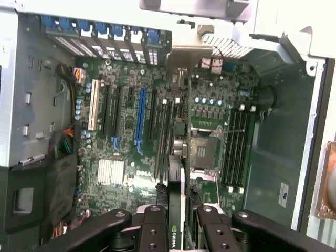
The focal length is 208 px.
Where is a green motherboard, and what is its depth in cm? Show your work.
Location: (121, 173)
Opposite edges: (81, 136), (251, 142)
Apparent size = sqrt((251 - 81)^2 + (142 - 136)^2) = 170 px
True size: about 30.4 cm
Distance from the camera = focal length * true size / apparent size = 208 * 30.4 / 170 = 37.2 cm
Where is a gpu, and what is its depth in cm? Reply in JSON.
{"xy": [177, 178], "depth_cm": 13.2}
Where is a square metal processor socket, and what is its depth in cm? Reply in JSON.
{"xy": [202, 149], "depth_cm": 37.4}
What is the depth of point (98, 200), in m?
0.375
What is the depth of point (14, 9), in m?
0.210
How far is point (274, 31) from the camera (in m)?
0.234
